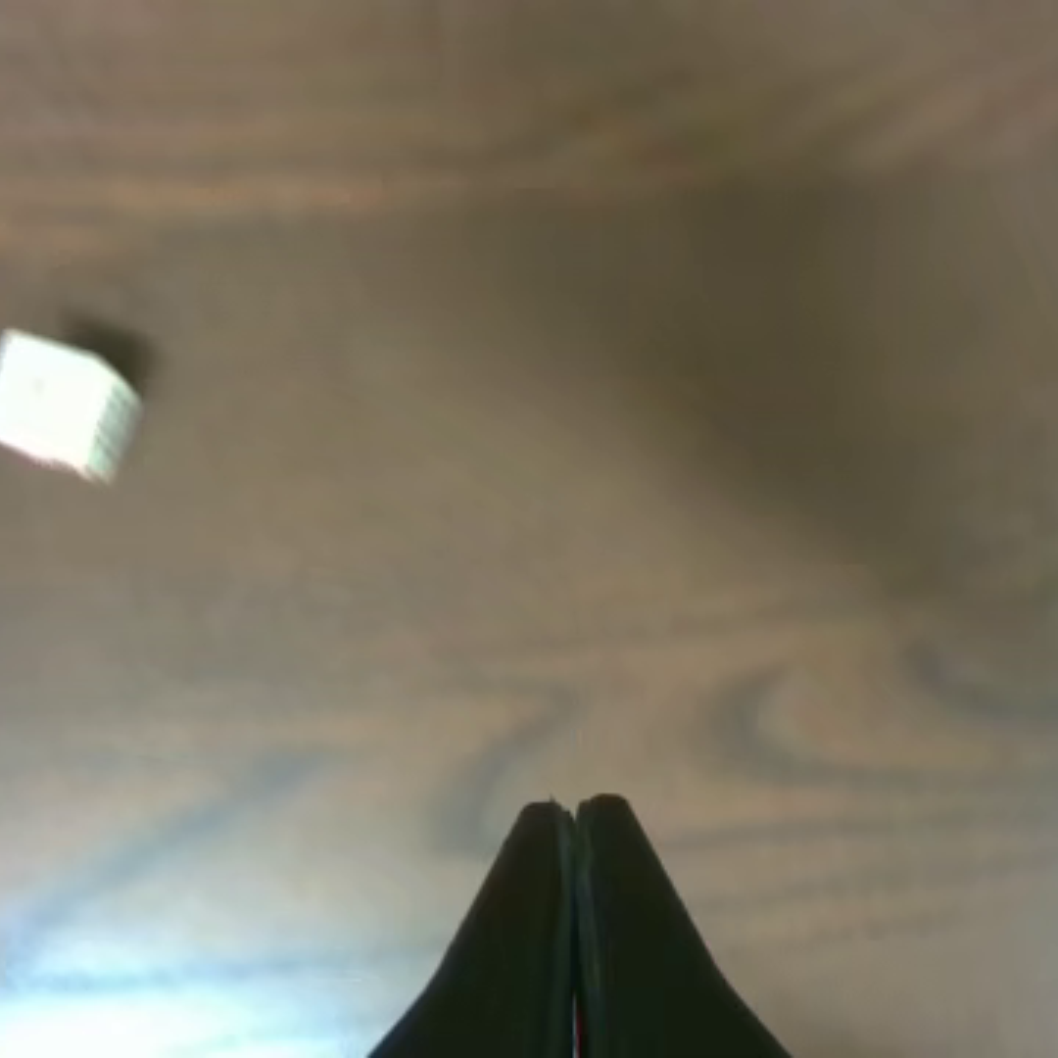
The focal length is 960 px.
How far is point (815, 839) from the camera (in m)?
0.327
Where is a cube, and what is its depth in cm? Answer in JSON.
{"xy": [57, 407], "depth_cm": 28.2}
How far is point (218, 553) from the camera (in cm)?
31.1
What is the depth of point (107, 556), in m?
0.305
